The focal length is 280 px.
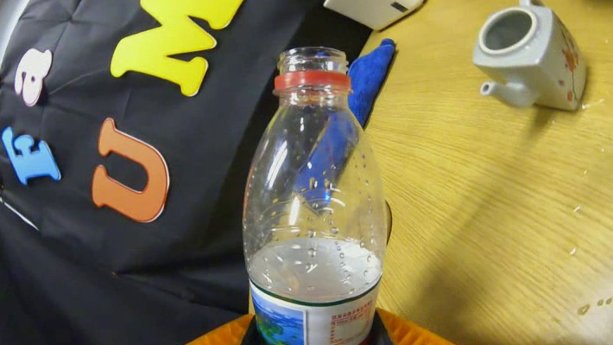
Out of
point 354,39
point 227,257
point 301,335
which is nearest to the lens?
point 301,335

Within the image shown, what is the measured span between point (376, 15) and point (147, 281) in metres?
1.043

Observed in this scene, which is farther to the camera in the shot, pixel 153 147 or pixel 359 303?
pixel 153 147

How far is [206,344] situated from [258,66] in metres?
0.606

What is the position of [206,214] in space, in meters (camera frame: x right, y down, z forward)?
(-0.271, 0.122, 0.705)

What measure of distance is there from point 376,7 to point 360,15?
0.198ft

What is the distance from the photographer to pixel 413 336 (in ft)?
0.317

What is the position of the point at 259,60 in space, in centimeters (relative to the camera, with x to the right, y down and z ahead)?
(-10.7, -28.8, 57.5)

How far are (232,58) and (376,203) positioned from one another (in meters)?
0.595

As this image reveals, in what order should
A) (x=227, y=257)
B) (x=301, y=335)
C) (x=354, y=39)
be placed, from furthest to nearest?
1. (x=227, y=257)
2. (x=354, y=39)
3. (x=301, y=335)

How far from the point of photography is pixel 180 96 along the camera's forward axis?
60.2cm

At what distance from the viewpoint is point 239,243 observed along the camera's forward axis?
2.479 feet

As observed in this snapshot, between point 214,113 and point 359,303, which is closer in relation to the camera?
point 359,303

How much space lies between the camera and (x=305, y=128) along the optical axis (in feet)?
0.332

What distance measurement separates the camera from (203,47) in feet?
1.827

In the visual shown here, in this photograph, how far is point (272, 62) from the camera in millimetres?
577

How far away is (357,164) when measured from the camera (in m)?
0.102

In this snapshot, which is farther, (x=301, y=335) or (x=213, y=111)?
(x=213, y=111)

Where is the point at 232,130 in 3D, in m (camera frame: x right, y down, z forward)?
(-0.173, -0.115, 0.629)

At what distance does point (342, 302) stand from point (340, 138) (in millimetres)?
70

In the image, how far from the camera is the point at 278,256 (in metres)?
0.096

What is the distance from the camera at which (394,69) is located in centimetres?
38.8

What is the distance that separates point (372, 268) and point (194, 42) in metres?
0.667
